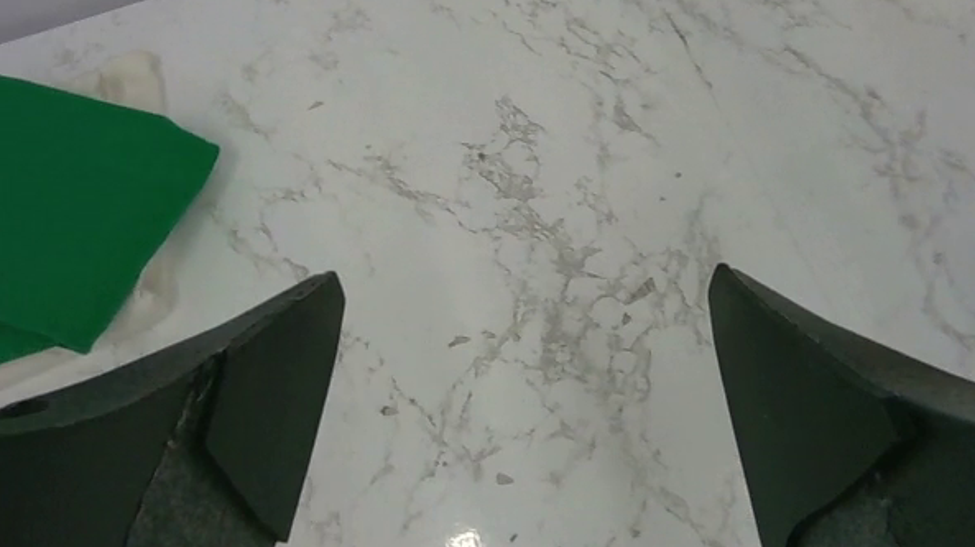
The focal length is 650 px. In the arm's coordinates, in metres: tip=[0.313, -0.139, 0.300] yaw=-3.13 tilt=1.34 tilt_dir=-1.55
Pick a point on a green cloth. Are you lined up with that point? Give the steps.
Green cloth: pixel (99, 179)
Where the gripper would land, going straight down: (556, 439)
Error right in the image ≈ -0.313 m
Error up in the image ≈ 0.168 m
Image right, in the arm's axes = (cos(yaw), sin(yaw)) = (cos(-3.13), sin(-3.13)) = (-1.000, -0.012)
Image up, in the arm's axes = (-sin(yaw), cos(yaw)) = (0.012, -1.000)
Move = error right × image right + error up × image up = -0.313 × (-1.000, -0.012) + 0.168 × (0.012, -1.000) = (0.315, -0.164) m
New position = tip + move = (0.313, -0.139) + (0.315, -0.164) = (0.628, -0.303) m
Distance to move = √(0.315² + (-0.164)²) = 0.355 m
Lined up (within 0.02 m)? 0.355 ≥ 0.02, so no
